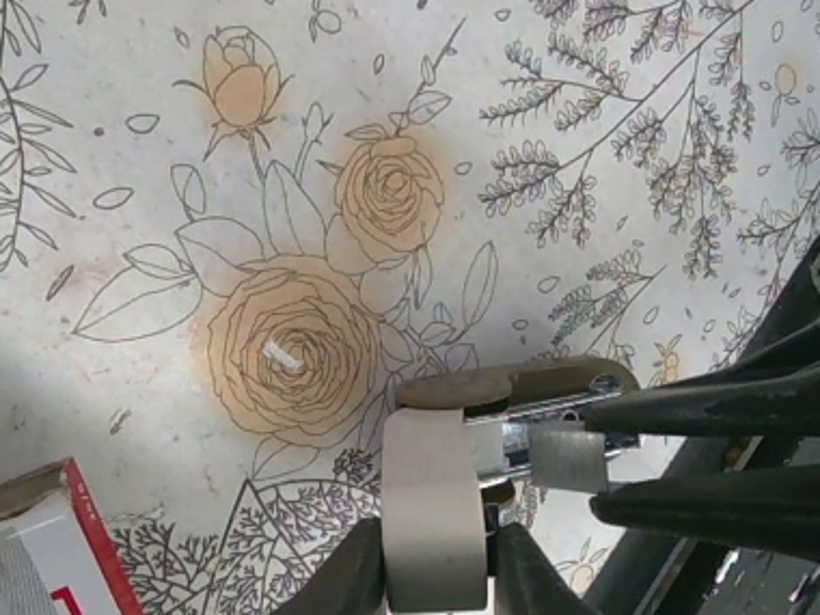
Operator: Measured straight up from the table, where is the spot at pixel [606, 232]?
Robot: About 0.0 inches.
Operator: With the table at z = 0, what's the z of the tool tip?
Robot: About 1.9 inches.
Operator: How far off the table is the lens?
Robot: About 6.8 inches.
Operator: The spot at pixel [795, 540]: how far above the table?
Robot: About 3.6 inches.
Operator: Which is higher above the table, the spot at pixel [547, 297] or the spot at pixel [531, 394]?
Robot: The spot at pixel [531, 394].
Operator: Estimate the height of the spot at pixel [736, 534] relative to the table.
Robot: About 3.2 inches.
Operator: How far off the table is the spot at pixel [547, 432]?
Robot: About 1.5 inches.
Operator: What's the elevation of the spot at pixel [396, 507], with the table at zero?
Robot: About 2.5 inches.
